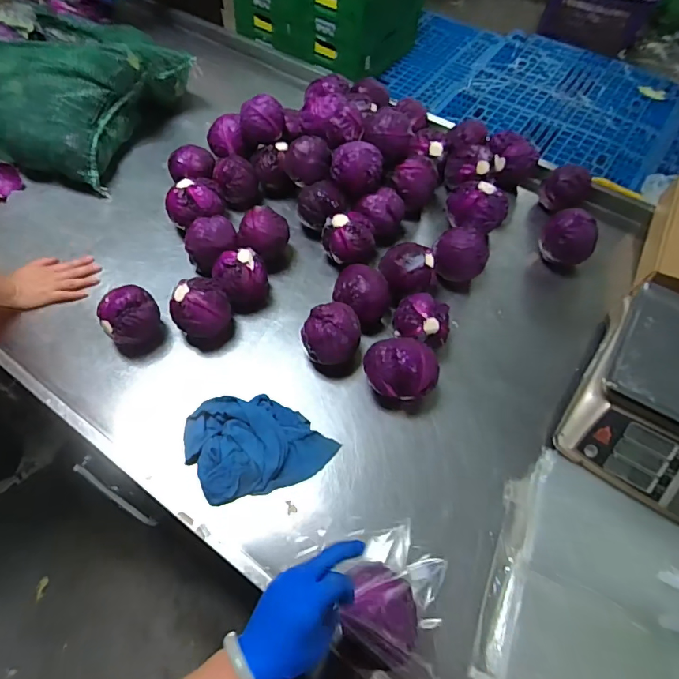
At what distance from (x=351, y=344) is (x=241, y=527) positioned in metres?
0.328

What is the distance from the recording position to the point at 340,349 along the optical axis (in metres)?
0.749

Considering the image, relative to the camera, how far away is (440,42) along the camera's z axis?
69.99 inches

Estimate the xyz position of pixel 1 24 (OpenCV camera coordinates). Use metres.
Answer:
(-0.856, -0.791, 1.119)

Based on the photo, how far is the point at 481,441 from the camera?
2.421 ft

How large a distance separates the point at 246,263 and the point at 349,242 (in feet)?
0.627

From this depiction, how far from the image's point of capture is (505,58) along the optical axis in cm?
171.1

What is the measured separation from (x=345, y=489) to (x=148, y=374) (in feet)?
1.290

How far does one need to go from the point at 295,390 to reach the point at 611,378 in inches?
18.44

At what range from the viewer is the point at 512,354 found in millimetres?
810

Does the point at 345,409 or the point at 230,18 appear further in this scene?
the point at 230,18

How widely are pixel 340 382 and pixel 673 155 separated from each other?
3.658 ft

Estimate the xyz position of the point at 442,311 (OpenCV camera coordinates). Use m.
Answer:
(0.164, -0.042, 0.759)

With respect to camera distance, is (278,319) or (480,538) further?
(278,319)

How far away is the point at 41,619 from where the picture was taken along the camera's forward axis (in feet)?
3.677

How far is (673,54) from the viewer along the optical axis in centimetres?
154.6

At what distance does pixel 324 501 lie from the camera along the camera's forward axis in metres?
0.689

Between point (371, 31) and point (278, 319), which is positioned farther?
point (371, 31)

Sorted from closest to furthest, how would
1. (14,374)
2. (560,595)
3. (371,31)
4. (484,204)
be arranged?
(560,595), (14,374), (484,204), (371,31)

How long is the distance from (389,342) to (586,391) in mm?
286

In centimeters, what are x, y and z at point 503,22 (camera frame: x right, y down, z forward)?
(65.2, -127.4, 196.2)

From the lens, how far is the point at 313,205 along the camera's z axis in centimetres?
88.4

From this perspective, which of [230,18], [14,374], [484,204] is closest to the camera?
[14,374]
